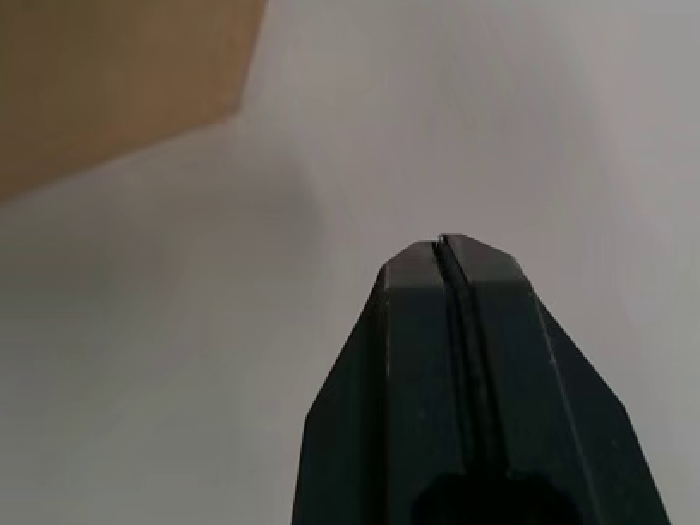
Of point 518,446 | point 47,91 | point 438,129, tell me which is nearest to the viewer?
point 518,446

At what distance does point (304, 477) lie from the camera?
6.3 centimetres

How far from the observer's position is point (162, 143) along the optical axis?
134mm

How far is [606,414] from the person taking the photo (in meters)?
0.063

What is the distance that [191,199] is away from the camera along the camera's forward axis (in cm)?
13.0

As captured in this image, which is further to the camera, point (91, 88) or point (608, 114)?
point (608, 114)

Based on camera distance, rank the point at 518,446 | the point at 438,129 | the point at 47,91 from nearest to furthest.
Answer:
the point at 518,446 → the point at 47,91 → the point at 438,129

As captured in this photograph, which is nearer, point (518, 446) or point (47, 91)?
point (518, 446)

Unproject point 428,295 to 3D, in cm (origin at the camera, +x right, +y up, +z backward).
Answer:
(0.8, -0.3, -7.1)

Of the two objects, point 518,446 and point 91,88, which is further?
point 91,88

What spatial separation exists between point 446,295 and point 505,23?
0.367 ft

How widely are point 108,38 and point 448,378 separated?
69mm

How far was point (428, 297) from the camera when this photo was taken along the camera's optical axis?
7.1 centimetres

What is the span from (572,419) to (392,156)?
9.0 cm

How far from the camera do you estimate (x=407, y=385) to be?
0.063 m

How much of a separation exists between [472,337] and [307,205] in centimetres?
7.3

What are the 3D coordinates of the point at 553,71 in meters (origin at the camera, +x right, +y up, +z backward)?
(0.049, 0.046, -0.159)

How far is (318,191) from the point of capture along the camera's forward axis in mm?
136

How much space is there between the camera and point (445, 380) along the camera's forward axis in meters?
0.064

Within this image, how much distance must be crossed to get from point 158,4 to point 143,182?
4.1 cm

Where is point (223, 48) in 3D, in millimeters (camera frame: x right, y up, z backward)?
(-22, 38, -120)

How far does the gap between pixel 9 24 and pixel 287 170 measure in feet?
0.197

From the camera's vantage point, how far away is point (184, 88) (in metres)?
0.124
